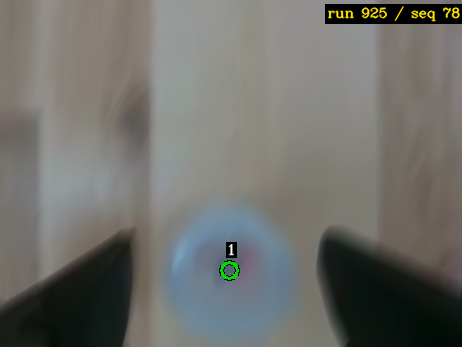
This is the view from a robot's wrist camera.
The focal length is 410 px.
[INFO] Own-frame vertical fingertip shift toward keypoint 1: down
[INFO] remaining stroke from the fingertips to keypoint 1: 4 cm
